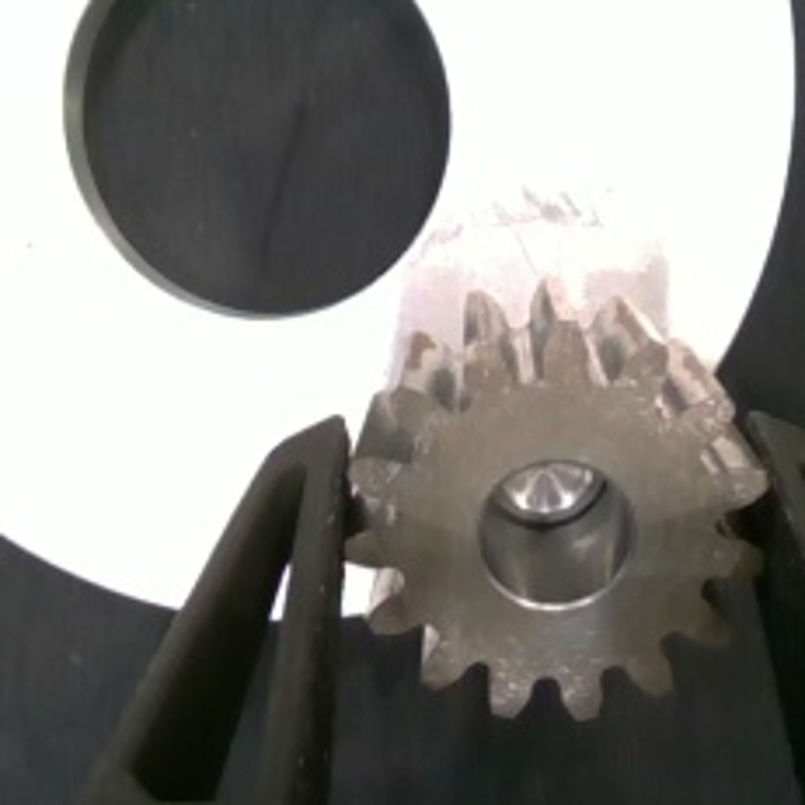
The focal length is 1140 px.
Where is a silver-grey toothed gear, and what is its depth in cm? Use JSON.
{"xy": [580, 555], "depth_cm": 11.8}
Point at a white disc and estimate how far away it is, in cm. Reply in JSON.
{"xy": [92, 402], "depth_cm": 16.0}
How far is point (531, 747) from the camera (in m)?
0.18
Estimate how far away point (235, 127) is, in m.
0.15
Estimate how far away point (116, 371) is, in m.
0.16
